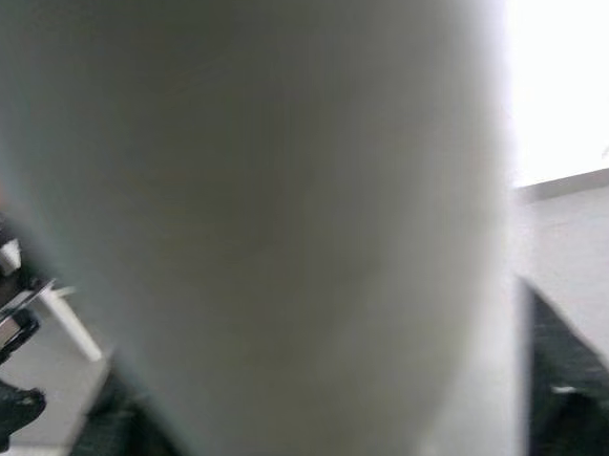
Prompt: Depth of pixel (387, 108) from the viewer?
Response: about 2.4 in

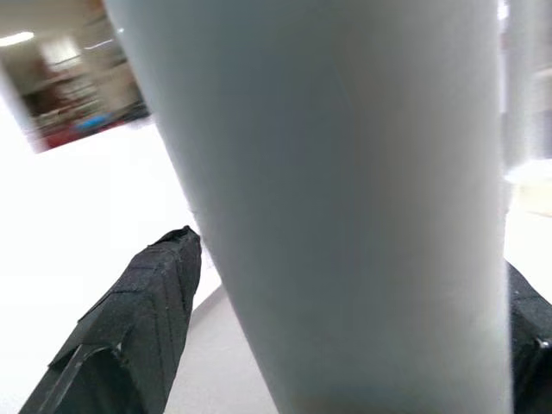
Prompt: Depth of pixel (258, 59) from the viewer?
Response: about 1.7 in

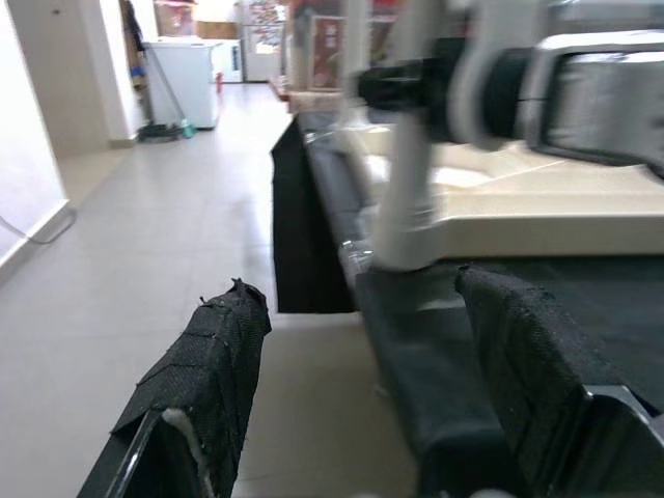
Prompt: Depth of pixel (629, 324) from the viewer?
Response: about 10.4 in

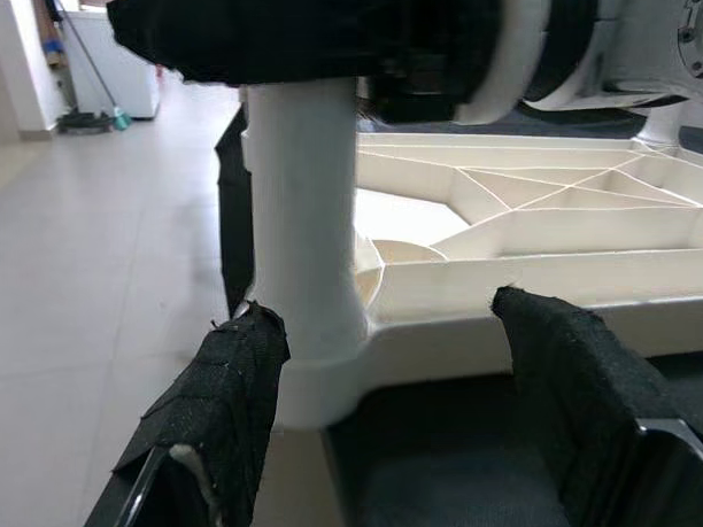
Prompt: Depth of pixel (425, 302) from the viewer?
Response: about 7.6 in

